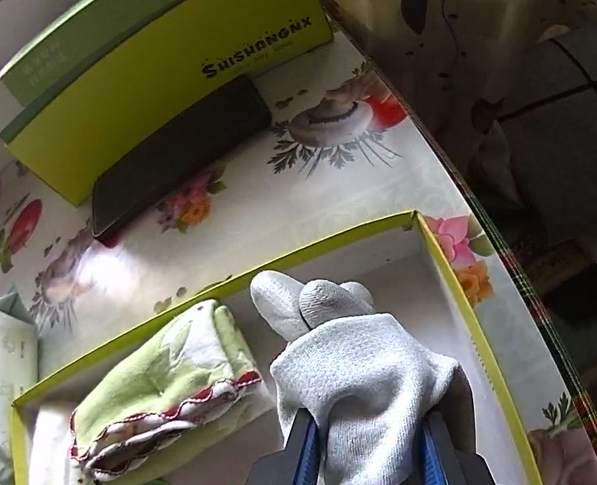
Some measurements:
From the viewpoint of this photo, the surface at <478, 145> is 0.359 m away.
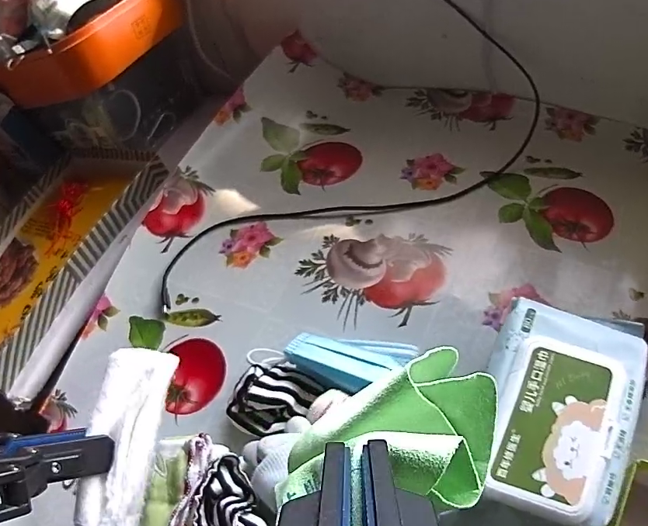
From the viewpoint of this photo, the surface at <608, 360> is 0.224 m away.
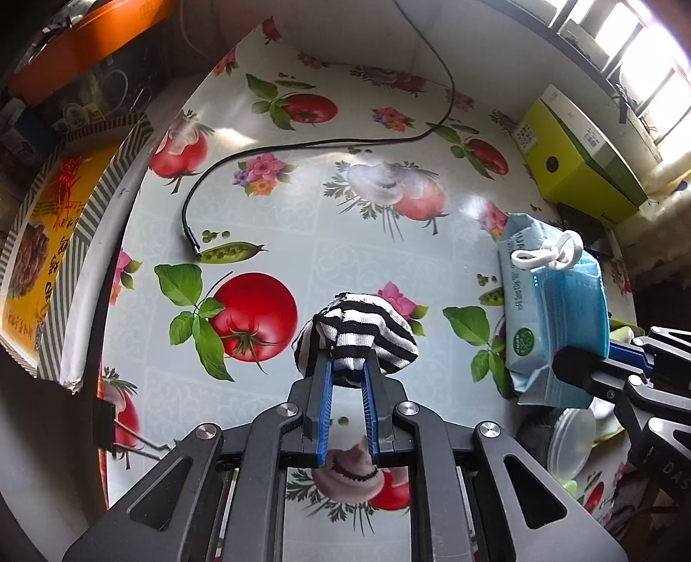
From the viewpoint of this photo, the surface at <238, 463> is 0.065 m away.
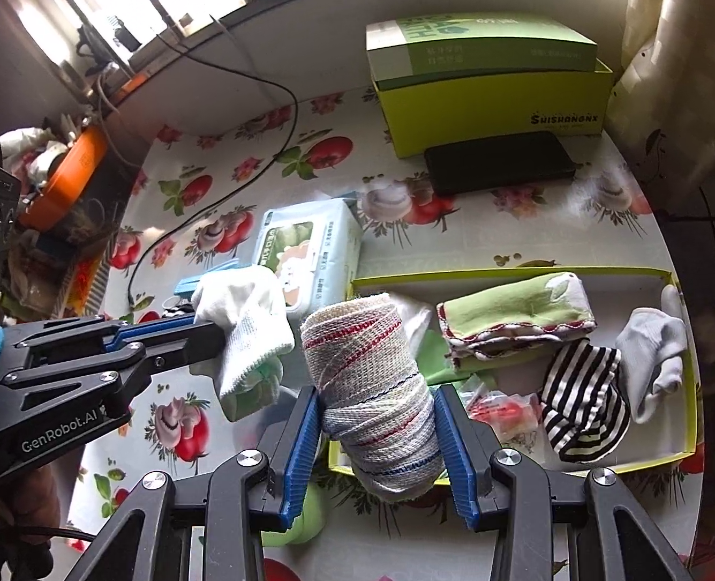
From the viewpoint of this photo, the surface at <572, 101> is 0.269 m away.
